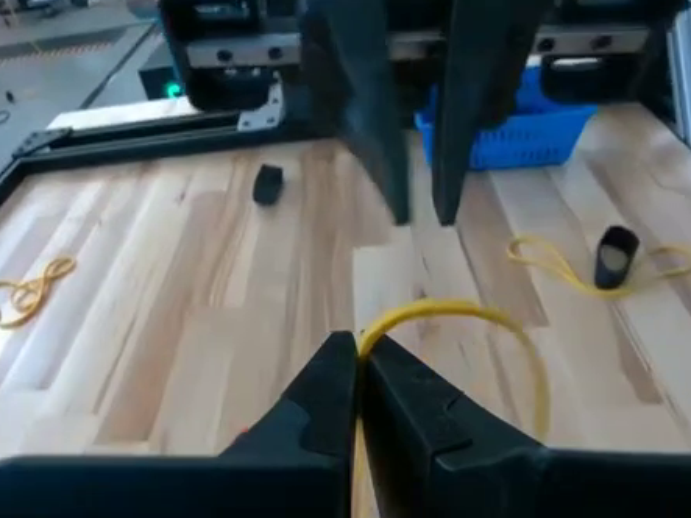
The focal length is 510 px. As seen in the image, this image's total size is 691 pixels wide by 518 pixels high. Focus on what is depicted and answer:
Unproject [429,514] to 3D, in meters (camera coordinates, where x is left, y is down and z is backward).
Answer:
(-0.010, 0.031, -0.061)

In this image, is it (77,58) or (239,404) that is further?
(77,58)

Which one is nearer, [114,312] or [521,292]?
[521,292]

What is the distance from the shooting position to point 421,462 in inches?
2.50

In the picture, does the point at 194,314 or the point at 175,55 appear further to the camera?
the point at 194,314

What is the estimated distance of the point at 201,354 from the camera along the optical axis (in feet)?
1.179

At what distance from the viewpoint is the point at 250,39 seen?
188 mm

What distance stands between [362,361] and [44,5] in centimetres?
646.8

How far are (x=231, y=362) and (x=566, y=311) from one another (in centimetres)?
23.4

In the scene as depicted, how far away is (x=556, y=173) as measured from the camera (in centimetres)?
47.8

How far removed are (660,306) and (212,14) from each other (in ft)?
1.077

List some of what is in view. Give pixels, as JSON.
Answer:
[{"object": "yellow rubber band", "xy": [467, 329]}]

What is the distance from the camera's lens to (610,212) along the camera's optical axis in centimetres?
42.6

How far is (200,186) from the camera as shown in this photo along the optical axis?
0.540 metres

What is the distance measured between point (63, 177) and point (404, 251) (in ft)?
1.442

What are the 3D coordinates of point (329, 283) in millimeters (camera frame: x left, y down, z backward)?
(13, 19, -401)

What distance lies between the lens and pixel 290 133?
1.915ft

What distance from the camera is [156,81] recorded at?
6.248 ft
